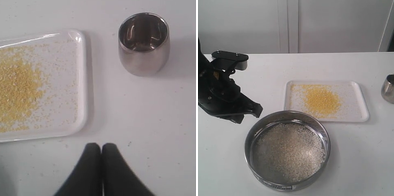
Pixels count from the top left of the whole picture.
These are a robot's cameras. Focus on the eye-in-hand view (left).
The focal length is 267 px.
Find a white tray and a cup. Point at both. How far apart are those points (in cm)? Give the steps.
White tray: pixel (80, 76), depth ~ 44.8 cm
Cup: pixel (143, 42), depth ~ 42.7 cm
Gap in the image plane ~ 11.4 cm
Depth gap = 44.8 - 42.7 = 2.1 cm
Distance = sqrt(gap in the image plane**2 + depth gap**2) = sqrt(11.4**2 + 2.1**2) = 11.6 cm
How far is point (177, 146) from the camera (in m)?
0.373
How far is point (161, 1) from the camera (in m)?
0.490
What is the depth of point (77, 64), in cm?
46.0
